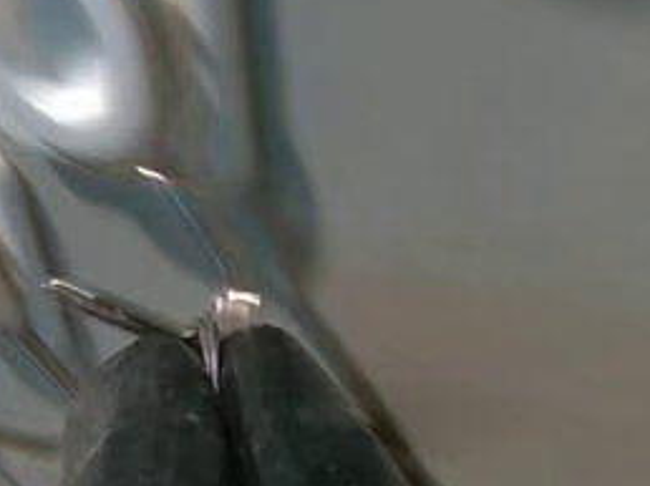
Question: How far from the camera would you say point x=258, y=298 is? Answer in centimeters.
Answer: around 11.6 centimeters

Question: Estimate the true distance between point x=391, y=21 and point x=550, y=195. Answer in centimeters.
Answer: around 1.9 centimeters

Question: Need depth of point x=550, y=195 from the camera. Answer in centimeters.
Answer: around 8.6 centimeters

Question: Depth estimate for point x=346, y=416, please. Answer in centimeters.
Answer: around 8.4 centimeters

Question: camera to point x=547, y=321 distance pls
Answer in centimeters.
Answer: around 9.3 centimeters

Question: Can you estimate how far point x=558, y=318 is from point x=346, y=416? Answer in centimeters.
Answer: around 2.1 centimeters

